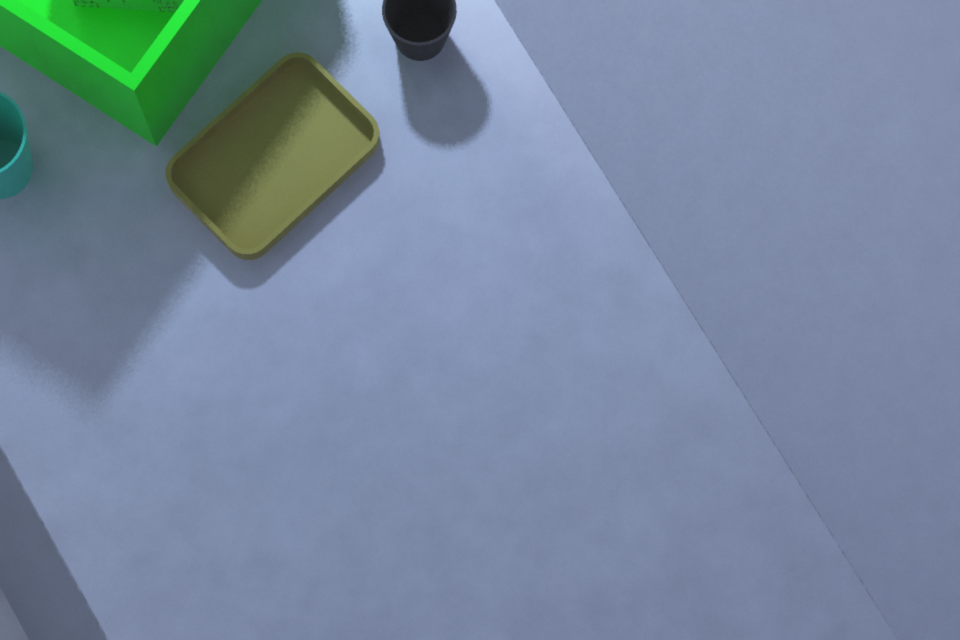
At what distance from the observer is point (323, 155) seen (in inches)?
92.74

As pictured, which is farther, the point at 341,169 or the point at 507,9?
the point at 507,9

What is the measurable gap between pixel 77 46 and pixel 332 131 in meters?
0.285

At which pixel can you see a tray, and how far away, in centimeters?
(273, 155), 235.5 centimeters

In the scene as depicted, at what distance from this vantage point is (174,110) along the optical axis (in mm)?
2343

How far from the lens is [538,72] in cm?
238.2

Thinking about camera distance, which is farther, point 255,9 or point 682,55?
point 682,55

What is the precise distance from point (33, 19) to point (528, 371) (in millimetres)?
579

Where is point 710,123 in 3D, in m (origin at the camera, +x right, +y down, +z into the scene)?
(0.328, -0.280, 3.363)

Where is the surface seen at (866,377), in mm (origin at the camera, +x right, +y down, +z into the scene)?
(536, 80, 3279)

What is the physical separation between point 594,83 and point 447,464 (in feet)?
3.951

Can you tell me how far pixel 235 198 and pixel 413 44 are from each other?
0.234 meters

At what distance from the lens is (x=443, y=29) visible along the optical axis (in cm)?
237.9

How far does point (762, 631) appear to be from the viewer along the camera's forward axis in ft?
7.391

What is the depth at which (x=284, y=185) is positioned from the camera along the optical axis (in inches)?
92.43

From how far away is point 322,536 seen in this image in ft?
7.444

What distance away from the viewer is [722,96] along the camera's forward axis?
11.065ft
